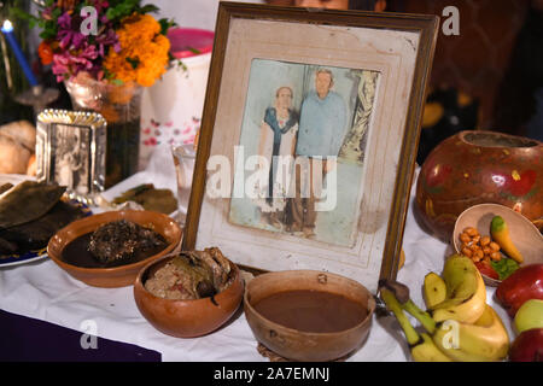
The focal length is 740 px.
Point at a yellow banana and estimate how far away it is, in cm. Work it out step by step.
Pixel: (474, 339)
Edges: (433, 341), (508, 335)
Size in pixels = √((508 − 433)² + (341 − 335)²) = 75 px
Actual size ≈ 9.3 cm
Depth = focal length × actual size / size in pixels = 740 × 9.3 / 75 = 91.8 cm
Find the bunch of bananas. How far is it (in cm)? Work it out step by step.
Pixel: (450, 316)
Edges: (381, 281), (508, 350)
Size in pixels = √((508 − 381)² + (350 − 281)²) = 145 px
Actual size ≈ 18.6 cm
Depth = focal length × actual size / size in pixels = 740 × 18.6 / 145 = 94.9 cm
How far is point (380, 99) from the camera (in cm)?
102.9
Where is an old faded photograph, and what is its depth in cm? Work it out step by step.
Pixel: (303, 148)
Edges: (293, 233), (315, 66)
Size in pixels = √((315 − 293)² + (233 − 66)²) = 168 px
Actual size ≈ 24.3 cm
Depth = focal length × actual size / size in pixels = 740 × 24.3 / 168 = 107.0 cm
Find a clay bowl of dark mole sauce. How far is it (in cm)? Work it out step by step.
Pixel: (114, 246)
Edges: (51, 258), (181, 232)
Size in pixels = √((181 − 51)² + (258 − 232)²) = 133 px
Actual size ≈ 19.6 cm
Depth = focal length × actual size / size in pixels = 740 × 19.6 / 133 = 109.1 cm
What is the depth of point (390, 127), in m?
1.023
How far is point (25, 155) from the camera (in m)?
1.535
